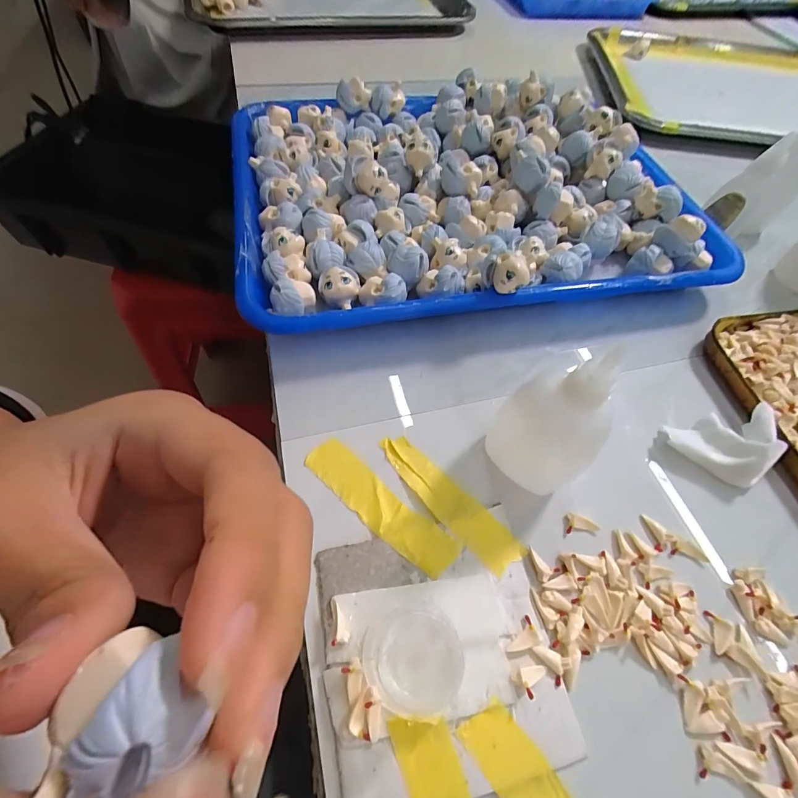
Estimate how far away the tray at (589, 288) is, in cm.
28.9
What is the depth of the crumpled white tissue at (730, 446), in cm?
20.6
